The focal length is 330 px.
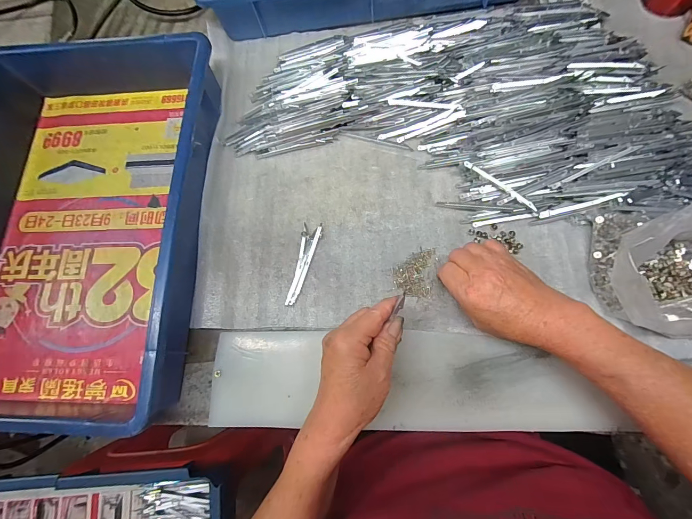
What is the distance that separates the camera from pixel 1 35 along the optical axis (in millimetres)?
482

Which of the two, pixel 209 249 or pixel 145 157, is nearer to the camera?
pixel 209 249

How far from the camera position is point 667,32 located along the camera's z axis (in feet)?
1.321

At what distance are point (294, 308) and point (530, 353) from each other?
0.790 ft

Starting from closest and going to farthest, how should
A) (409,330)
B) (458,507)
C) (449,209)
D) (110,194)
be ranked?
(458,507)
(409,330)
(449,209)
(110,194)

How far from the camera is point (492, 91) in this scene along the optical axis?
0.369 metres

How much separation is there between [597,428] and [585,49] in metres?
0.399

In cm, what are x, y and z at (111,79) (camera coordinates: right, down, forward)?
(-29.4, -22.6, 41.7)

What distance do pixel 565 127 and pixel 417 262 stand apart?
0.209 meters

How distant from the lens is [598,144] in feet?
1.141

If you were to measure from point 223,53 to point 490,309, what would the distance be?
0.460m

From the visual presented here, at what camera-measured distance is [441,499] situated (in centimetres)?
24.4

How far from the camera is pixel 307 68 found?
415 millimetres

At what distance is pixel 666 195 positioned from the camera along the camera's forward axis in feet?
1.108

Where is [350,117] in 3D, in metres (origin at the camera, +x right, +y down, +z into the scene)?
(0.005, -0.172, 0.402)

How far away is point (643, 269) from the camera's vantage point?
0.332 m

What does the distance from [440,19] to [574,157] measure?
254mm

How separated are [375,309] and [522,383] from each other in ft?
0.532

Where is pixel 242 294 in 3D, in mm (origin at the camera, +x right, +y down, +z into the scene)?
(-116, 39, 372)

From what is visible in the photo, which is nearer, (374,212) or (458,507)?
(458,507)

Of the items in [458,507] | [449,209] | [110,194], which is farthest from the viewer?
[110,194]

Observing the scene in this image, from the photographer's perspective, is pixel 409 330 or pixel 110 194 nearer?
pixel 409 330

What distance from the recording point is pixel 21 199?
420 mm
